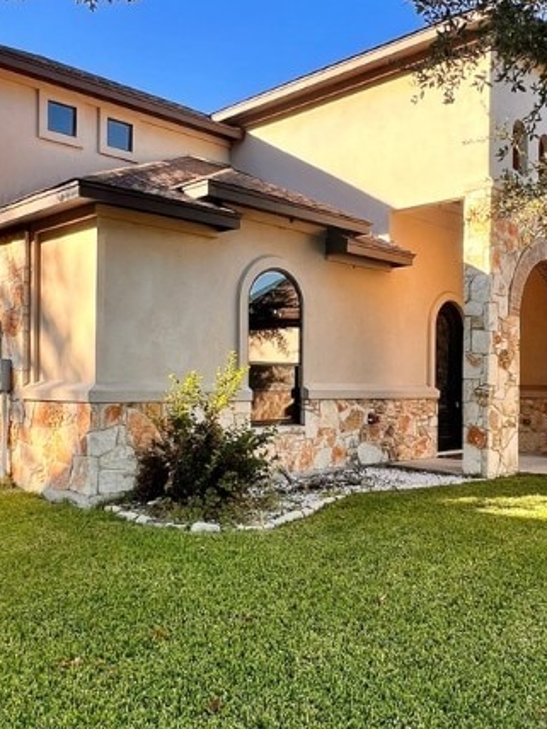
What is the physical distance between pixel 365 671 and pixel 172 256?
280 inches

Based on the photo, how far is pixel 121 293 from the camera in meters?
9.42

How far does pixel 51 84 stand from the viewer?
13.3 metres

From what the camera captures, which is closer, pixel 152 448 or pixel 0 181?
pixel 152 448

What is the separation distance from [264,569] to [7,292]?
692cm

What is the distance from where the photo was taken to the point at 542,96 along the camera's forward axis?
17.9ft

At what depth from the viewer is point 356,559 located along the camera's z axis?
6.45 metres

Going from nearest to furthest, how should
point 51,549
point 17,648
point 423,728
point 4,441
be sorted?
1. point 423,728
2. point 17,648
3. point 51,549
4. point 4,441

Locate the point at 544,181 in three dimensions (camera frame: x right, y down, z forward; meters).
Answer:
(2.65, -1.79, 6.40)

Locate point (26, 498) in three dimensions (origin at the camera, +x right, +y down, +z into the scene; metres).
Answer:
(-3.35, 1.85, 9.63)

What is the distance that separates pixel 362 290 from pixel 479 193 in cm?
276

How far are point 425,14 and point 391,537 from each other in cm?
508

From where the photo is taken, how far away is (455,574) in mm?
5899

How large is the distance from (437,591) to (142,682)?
2.57m

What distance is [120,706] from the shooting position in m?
3.74

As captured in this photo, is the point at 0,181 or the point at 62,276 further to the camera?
the point at 0,181

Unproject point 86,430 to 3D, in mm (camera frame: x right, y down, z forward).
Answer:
(-2409, 866, 9096)

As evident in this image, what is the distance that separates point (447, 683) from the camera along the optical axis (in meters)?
3.84

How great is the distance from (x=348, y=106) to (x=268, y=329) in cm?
568

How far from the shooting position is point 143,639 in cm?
466

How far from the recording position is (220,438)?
29.5 ft

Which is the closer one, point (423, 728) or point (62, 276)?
point (423, 728)

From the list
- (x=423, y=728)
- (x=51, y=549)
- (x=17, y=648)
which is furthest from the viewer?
(x=51, y=549)
